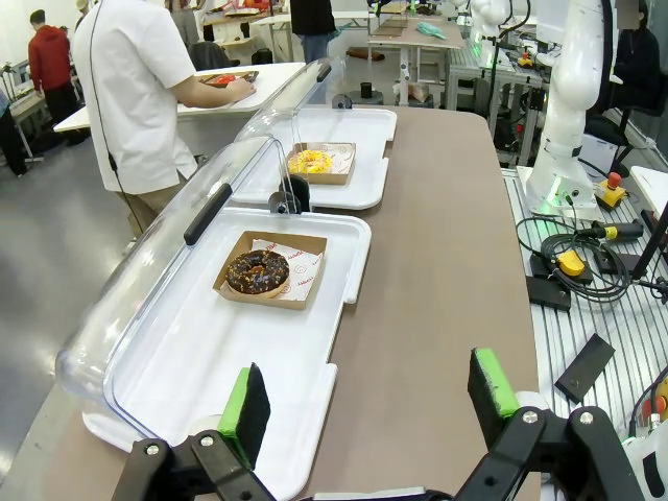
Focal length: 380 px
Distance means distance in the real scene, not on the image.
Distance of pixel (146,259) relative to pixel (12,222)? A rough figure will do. I get 332 cm.
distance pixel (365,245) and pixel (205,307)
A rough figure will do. approx 26 cm
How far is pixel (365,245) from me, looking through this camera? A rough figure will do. About 58 cm.
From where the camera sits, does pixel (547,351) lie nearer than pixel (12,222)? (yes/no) Yes.
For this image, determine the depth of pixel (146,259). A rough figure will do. Depth: 35 cm.
